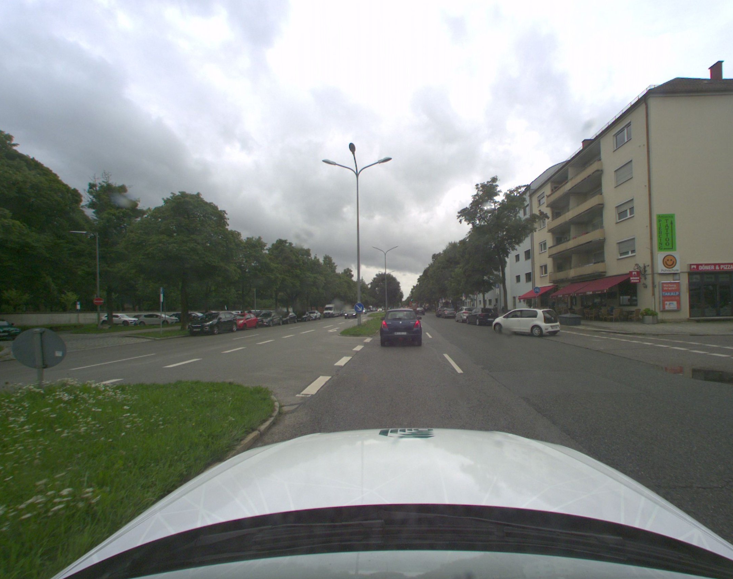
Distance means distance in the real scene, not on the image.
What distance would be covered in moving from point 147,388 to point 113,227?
3735cm

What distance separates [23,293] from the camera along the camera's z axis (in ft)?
141

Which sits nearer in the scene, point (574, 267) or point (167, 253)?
point (167, 253)

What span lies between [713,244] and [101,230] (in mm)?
47831

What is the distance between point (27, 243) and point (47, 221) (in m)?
6.40

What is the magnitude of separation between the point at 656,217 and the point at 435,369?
71.1ft

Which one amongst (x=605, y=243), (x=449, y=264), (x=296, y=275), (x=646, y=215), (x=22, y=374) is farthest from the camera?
(x=449, y=264)

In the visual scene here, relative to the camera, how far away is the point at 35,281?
126 ft

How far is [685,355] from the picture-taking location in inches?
342

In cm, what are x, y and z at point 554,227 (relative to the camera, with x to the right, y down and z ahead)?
(2020, -653, 3364)

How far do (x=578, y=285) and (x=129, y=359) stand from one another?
3103cm

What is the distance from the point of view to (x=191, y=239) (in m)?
26.3

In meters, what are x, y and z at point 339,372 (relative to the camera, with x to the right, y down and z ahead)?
(-0.61, 1.96, 7.94)

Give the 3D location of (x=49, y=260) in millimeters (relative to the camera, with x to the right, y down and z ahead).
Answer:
(-28123, -2471, 33106)

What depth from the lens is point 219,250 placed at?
2677cm

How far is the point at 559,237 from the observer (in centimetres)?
3411

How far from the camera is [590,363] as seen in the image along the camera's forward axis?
27.2ft

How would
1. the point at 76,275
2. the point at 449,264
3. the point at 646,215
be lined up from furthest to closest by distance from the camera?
1. the point at 449,264
2. the point at 76,275
3. the point at 646,215

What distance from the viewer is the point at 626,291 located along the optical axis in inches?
1010

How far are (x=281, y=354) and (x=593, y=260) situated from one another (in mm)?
29780

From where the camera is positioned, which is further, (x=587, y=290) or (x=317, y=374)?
(x=587, y=290)

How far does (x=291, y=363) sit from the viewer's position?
363 inches

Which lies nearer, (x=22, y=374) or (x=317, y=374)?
(x=317, y=374)
